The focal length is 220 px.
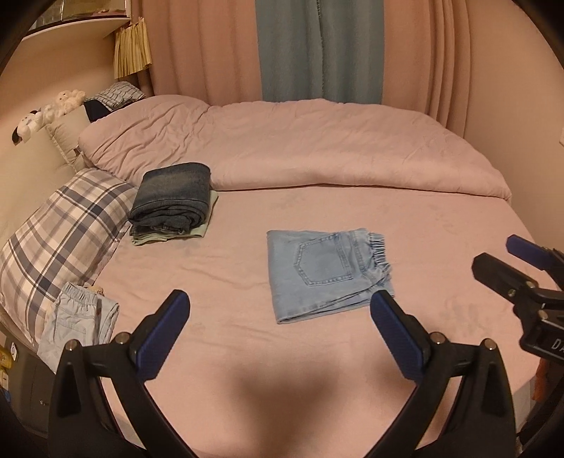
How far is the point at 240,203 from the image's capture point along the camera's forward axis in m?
0.608

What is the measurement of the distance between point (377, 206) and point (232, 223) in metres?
0.395

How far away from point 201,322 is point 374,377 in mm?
317

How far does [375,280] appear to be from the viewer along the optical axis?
385 millimetres

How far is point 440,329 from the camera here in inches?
11.71

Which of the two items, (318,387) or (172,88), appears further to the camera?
(172,88)

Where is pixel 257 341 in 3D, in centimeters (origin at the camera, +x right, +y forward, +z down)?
(-4.0, 33.2, 18.7)

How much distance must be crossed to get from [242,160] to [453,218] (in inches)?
26.54

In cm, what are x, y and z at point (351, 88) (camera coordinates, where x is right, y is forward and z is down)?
(41.3, 103.8, -83.9)

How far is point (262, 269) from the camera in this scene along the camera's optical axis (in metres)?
0.443

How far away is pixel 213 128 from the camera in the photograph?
90.5 cm

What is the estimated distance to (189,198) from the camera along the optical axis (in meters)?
0.498

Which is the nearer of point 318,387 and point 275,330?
point 318,387

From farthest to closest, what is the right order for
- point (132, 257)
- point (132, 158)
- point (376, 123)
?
point (376, 123)
point (132, 158)
point (132, 257)

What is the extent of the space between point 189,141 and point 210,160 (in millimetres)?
269

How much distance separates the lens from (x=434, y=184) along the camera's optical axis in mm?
579

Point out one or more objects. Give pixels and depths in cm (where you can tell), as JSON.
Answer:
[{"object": "plaid pillow", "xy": [60, 233]}, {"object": "rolled pink duvet", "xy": [317, 148], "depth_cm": 66.0}, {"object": "pink bed sheet", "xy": [247, 352], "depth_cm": 31.8}, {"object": "pale green folded garment", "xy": [166, 236], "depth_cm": 51.2}]

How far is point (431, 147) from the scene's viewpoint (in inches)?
26.70
